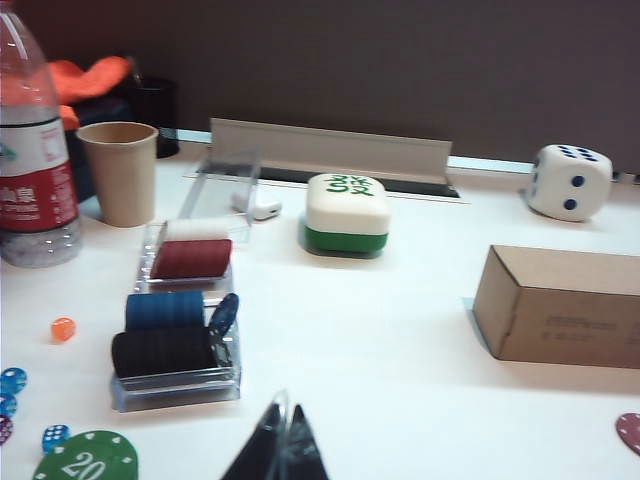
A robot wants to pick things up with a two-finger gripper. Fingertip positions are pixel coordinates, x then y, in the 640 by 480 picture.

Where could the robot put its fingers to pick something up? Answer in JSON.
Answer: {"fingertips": [[108, 360], [247, 350]]}

